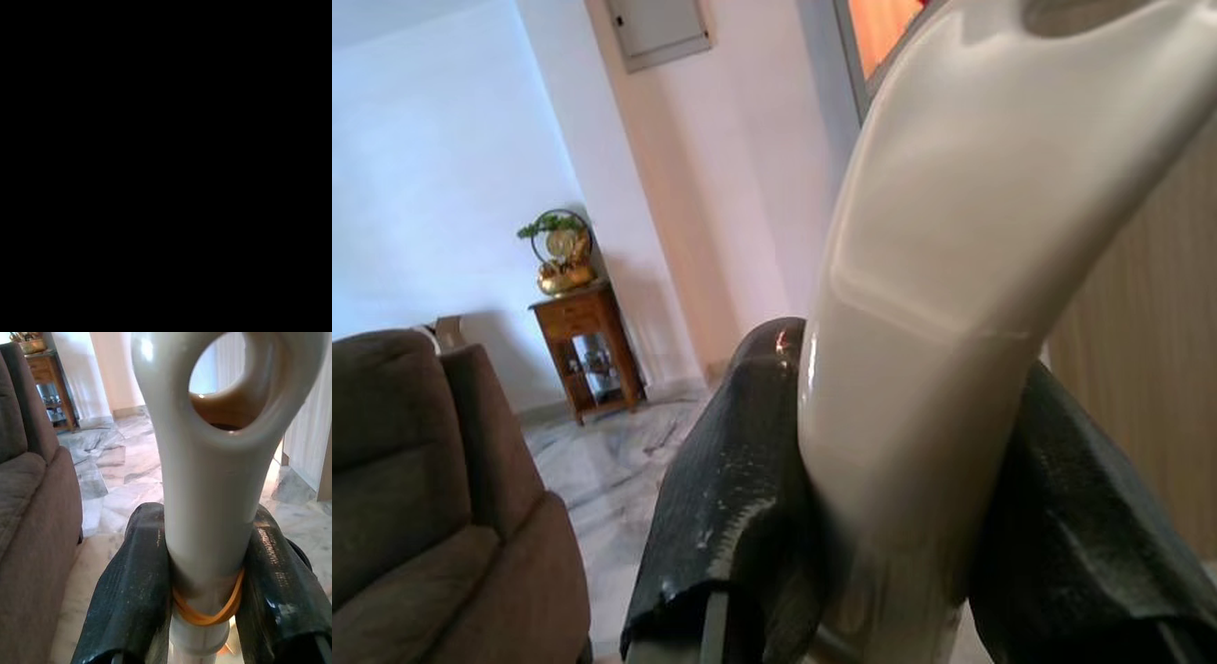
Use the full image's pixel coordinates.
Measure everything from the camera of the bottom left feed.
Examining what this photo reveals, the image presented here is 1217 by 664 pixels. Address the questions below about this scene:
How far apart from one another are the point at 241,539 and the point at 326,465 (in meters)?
1.394

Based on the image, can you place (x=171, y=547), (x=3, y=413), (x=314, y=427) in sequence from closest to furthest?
1. (x=171, y=547)
2. (x=3, y=413)
3. (x=314, y=427)

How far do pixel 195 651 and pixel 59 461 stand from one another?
1.088m

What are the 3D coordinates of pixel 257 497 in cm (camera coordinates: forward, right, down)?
(6.3, 2.1, 0.0)

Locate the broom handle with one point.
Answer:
[210, 506]

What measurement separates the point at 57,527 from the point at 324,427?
1164 mm

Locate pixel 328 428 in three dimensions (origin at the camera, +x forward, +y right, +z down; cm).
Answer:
(117.2, 69.8, -29.8)

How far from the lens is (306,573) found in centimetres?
6.6

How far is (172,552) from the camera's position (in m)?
0.066

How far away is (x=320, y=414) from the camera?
122.8 centimetres

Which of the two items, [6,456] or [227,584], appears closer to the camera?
[227,584]

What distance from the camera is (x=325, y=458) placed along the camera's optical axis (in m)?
1.232

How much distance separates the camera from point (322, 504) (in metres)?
1.333

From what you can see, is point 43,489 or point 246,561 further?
point 43,489

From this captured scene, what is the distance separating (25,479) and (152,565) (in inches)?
35.62

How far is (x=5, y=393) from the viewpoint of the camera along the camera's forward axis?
0.896 metres

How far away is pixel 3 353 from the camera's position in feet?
3.087

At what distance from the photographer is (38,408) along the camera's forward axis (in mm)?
1018
